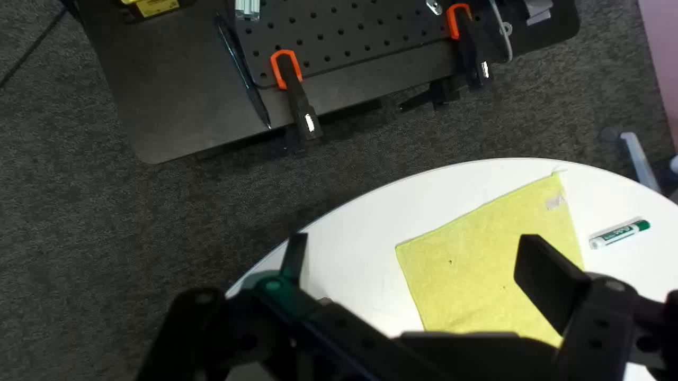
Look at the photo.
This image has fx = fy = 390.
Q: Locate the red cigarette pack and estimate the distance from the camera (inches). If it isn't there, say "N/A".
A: N/A
Q: does the surface at (527,75) sit closer to the lens than the surface at (389,37) does
True or false?
A: false
Q: At which pixel can you see a yellow cloth, and how far away, in inches? If it isn't there, say "N/A".
A: (488,265), 25 in
Q: From the camera's point of view, is the surface at (18,154) more than 82 in away? True or false?
A: false
